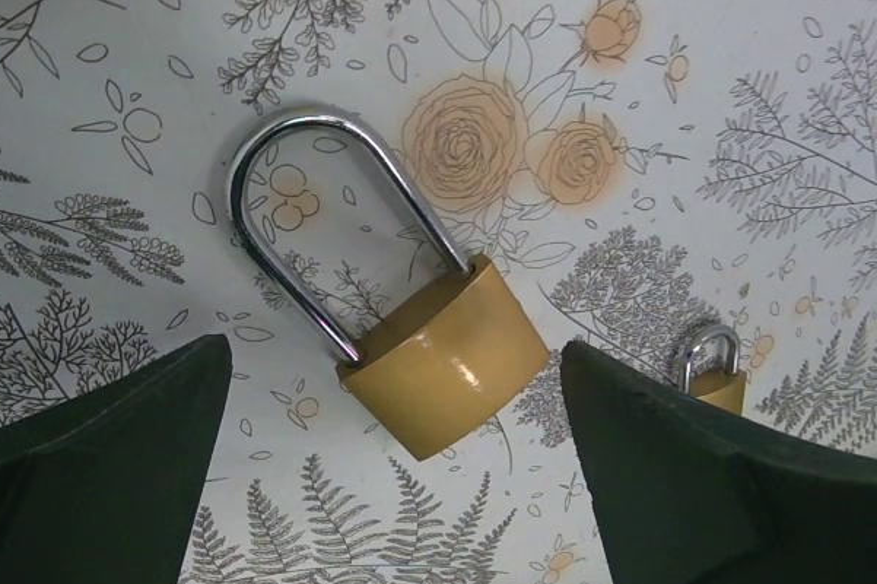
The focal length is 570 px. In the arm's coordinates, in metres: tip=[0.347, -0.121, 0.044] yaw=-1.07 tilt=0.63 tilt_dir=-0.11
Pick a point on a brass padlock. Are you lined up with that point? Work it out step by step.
Brass padlock: at (444, 362)
Spot straight below the gripper: (359, 312)
Offset right in the picture ≈ 0.019 m
Offset up in the picture ≈ -0.011 m
Picture right, in the arm's axes = (cos(yaw), sin(yaw)) = (cos(-1.07), sin(-1.07)) = (0.480, -0.877)
Picture up, in the arm's axes = (-sin(yaw), cos(yaw)) = (0.877, 0.480)
Move = offset right × picture right + offset up × picture up = 0.019 × (0.480, -0.877) + (-0.011) × (0.877, 0.480) = (-0.001, -0.022) m
New position = tip + move = (0.347, -0.121) + (-0.001, -0.022) = (0.346, -0.143) m
Distance to move = √((-0.001)² + (-0.022)²) = 0.022 m
Lined up (within 0.02 m)? 0.022 ≥ 0.02, so no
